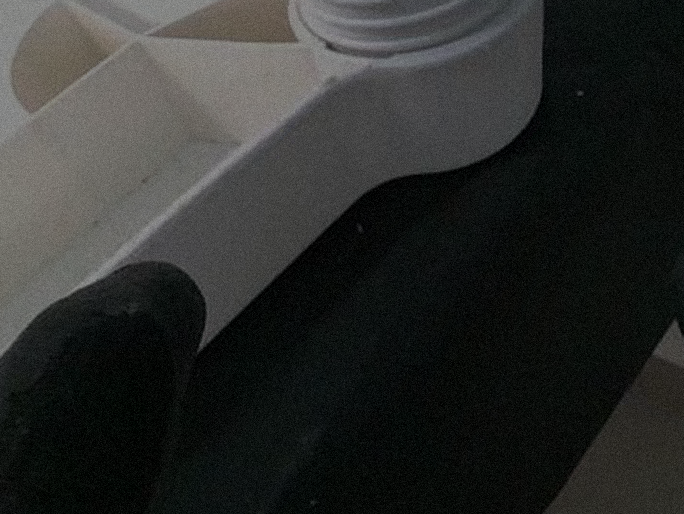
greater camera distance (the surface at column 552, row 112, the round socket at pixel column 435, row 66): surface at column 552, row 112
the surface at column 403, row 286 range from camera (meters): 0.19
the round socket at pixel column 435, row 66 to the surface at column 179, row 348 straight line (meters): 0.11
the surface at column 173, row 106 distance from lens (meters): 0.23
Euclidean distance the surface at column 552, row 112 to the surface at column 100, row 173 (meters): 0.13
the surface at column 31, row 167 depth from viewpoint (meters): 0.21
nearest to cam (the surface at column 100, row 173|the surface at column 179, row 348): surface at column 179, row 348
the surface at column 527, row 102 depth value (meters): 0.21
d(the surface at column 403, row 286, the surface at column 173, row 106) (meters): 0.09
